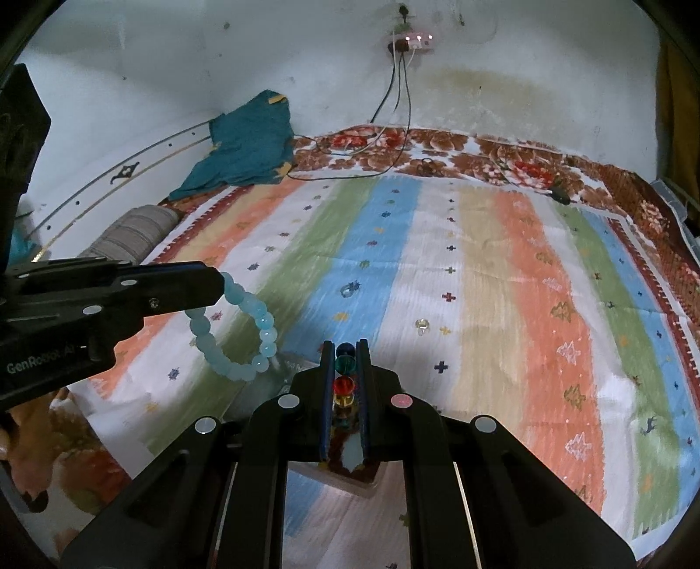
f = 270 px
> Tell me whether the spot at pixel column 215, row 281 is closer to the camera than the spot at pixel column 332, row 93. (yes/no)
yes
> Camera distance of the spot at pixel column 430, row 90? Give it in inches. Use a full sentence.
Looking through the camera, the spot at pixel column 430, row 90 is about 30.5 inches away.
> Work out how far the spot at pixel column 282, row 403 is from the camera's viewpoint. Give it in inches. Use a full sentence.
The estimated depth of the spot at pixel column 282, row 403 from the camera is 3.0 inches.
> If I'm looking through this camera, how far away is the spot at pixel column 387, row 211? Give it in inches. Use a full sentence.
Judging by eye, the spot at pixel column 387, row 211 is 22.9 inches from the camera.
